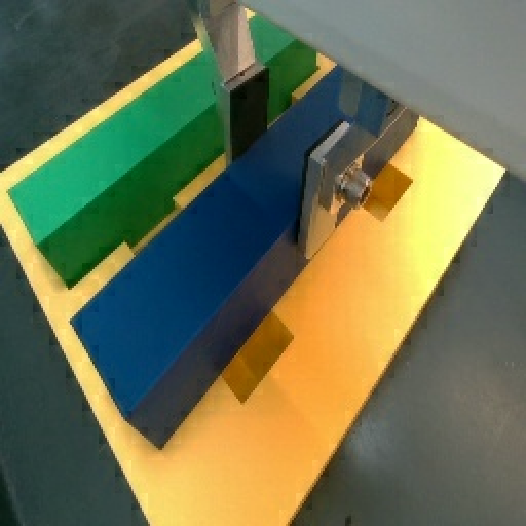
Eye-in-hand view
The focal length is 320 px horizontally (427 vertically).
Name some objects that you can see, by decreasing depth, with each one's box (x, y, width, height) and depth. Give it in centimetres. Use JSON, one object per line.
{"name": "green rectangular block", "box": [10, 16, 306, 270], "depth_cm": 15.7}
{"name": "yellow board", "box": [0, 45, 503, 481], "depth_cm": 12.4}

